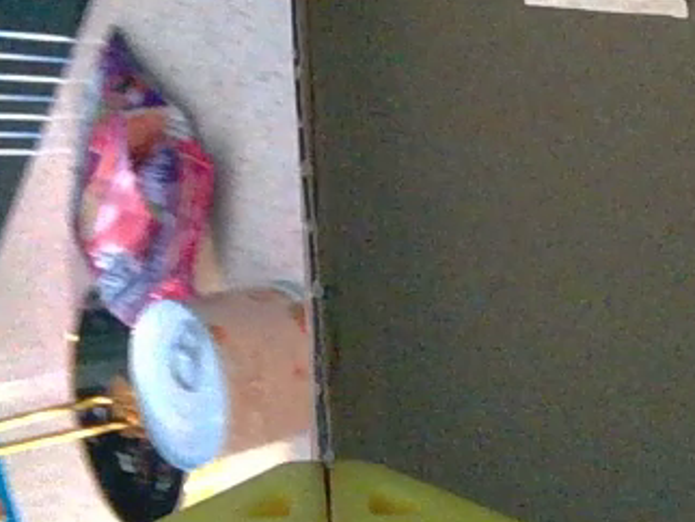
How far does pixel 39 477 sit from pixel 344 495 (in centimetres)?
65.3

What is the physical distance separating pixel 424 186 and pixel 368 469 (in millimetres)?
86

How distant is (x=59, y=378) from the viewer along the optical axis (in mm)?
624

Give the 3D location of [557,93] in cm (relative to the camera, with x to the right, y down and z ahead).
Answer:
(4.5, -3.6, 18.0)

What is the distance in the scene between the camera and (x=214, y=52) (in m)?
0.431

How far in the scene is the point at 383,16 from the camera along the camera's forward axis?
0.180 meters

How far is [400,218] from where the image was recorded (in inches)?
6.40

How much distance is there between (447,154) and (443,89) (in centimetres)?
1.5

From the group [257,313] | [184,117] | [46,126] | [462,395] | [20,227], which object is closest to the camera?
[462,395]

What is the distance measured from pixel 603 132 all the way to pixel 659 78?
0.82 inches

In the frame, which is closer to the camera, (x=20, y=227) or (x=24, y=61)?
(x=24, y=61)

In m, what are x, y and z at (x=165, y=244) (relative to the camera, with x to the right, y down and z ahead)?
(-0.093, -0.009, 0.431)

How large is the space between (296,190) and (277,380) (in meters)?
0.089

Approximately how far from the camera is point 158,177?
0.414 meters

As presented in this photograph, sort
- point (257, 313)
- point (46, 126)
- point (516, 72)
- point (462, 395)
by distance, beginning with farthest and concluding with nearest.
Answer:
point (46, 126)
point (257, 313)
point (516, 72)
point (462, 395)

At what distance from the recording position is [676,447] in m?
0.156

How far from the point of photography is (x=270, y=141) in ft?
1.326

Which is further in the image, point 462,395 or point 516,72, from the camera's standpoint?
point 516,72

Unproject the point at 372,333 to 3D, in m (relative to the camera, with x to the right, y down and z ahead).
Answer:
(0.004, 0.013, 0.153)

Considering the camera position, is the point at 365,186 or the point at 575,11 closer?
the point at 365,186

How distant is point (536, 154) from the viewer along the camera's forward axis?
6.84 inches

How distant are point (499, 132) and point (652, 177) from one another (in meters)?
0.033

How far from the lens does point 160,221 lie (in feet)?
1.405
